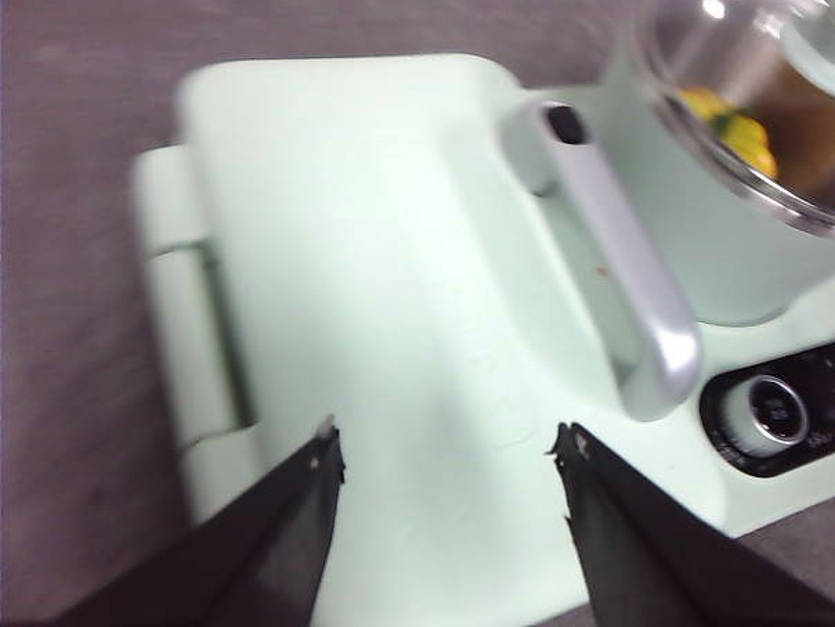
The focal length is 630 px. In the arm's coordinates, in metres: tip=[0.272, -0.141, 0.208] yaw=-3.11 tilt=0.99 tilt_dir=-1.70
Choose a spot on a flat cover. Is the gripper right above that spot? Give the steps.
Flat cover: pixel (402, 307)
Where the gripper would land: (386, 557)
Offset right in the picture ~ 0.000 m
Offset up in the picture ~ 0.089 m
Picture right, in the arm's axes = (cos(yaw), sin(yaw)) = (cos(-3.11), sin(-3.11)) = (-1.000, -0.032)
Picture up, in the arm's axes = (-sin(yaw), cos(yaw)) = (0.032, -1.000)
Move = offset right * picture right + offset up * picture up = 0.000 * (-1.000, -0.032) + 0.089 * (0.032, -1.000) = (0.003, -0.089) m
Goal = tip + move = (0.272, -0.141) + (0.003, -0.089) = (0.275, -0.230) m
Length of the move = sqrt(0.003**2 + (-0.089)**2) = 0.089 m
Lined up (within 0.02 m)? 0.089 >= 0.02, so no
